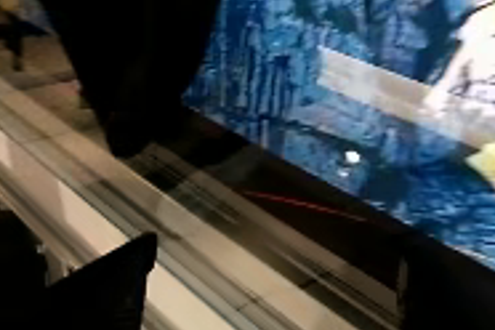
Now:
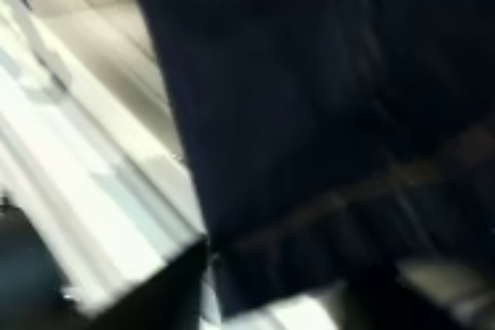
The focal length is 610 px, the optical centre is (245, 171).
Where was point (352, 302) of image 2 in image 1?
on the gripper
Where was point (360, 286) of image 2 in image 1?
on the gripper
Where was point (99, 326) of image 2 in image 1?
on the gripper
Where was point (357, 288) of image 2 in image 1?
on the gripper
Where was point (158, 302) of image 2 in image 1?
on the gripper
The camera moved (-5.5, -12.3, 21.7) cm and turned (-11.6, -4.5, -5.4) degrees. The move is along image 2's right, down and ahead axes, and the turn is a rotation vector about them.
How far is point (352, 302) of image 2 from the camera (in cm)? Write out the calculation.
In image 1: it moves with the camera, so can't triangulate
Depth ≈ 13.0 cm
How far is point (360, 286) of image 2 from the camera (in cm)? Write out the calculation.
In image 1: it moves with the camera, so can't triangulate
Depth ≈ 12.9 cm
